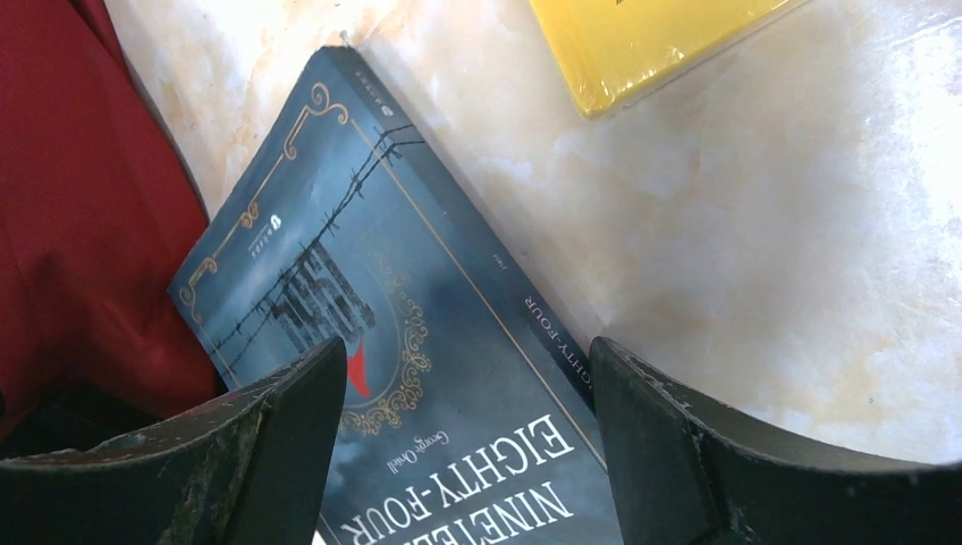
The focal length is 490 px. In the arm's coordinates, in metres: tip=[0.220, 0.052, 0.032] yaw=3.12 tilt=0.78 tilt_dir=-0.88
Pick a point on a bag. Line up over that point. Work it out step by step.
Bag: pixel (79, 204)
Going straight down, the gripper lands at: (474, 339)
Gap right in the picture ≈ -0.169 m
Gap up in the picture ≈ 0.030 m
Picture right, in the arm's axes = (cos(yaw), sin(yaw)) = (cos(3.12), sin(3.12)) = (-1.000, 0.022)
Picture up, in the arm's axes = (-sin(yaw), cos(yaw)) = (-0.022, -1.000)
Move = gap right × picture right + gap up × picture up = -0.169 × (-1.000, 0.022) + 0.030 × (-0.022, -1.000) = (0.168, -0.034) m
New position = tip + move = (0.220, 0.052) + (0.168, -0.034) = (0.388, 0.018) m
Distance to move = √(0.168² + (-0.034)²) = 0.171 m
Already lined up (within 0.02 m)? 0.171 ≥ 0.02, so no
